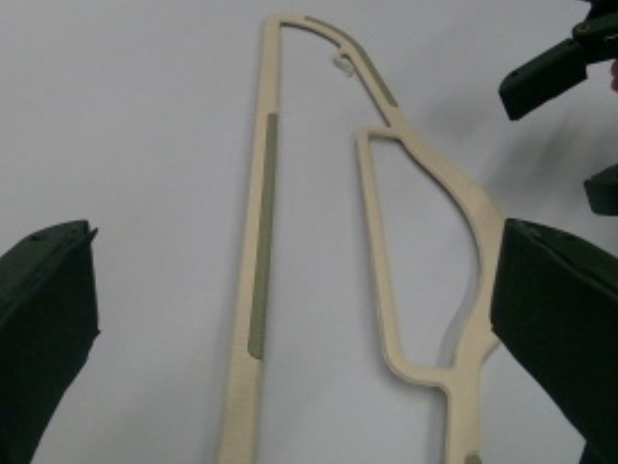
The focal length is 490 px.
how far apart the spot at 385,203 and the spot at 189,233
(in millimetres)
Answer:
100 millimetres
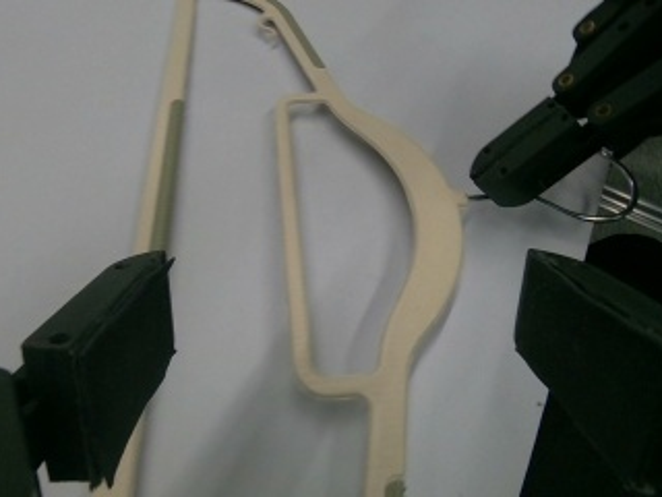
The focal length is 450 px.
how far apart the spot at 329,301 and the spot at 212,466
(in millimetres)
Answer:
69 millimetres
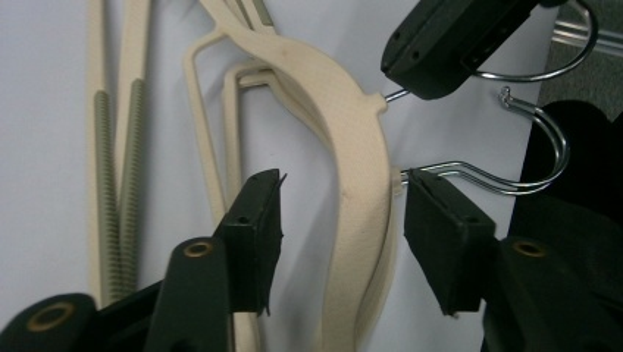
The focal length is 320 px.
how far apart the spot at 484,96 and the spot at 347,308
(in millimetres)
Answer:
121 millimetres
